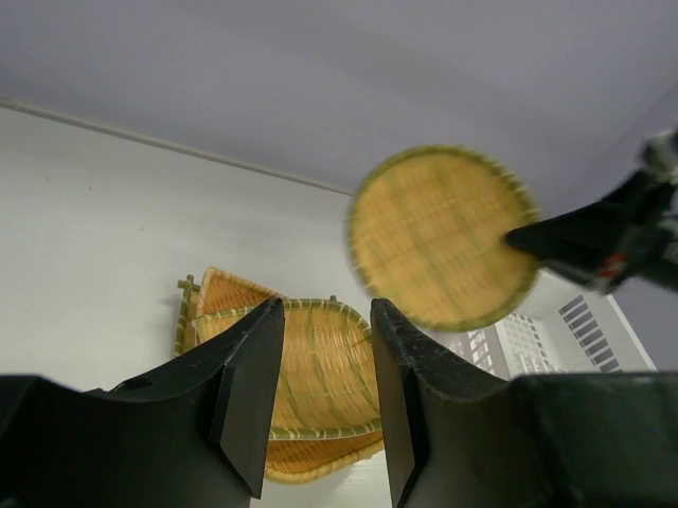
How far off is the spot at (394, 214) from whoever took this picture? Answer in a sentence. It's roughly 0.379 m from the lens.
How far off is the spot at (404, 192) from whoever took this picture? Answer in a sentence. It's roughly 0.385 m from the lens.
How far off is the spot at (93, 20) from whoever took this picture? Answer in a sentence. It's roughly 0.574 m from the lens.
How far off is the spot at (81, 189) from whoever took this picture? Answer in a sentence. It's roughly 0.550 m from the lens.
How far off is the spot at (149, 46) from whoever took this picture? Answer in a sentence. It's roughly 0.612 m from the lens.
How far off is the spot at (559, 330) from whoever took this picture? Answer in a sentence. It's roughly 0.771 m from the lens.
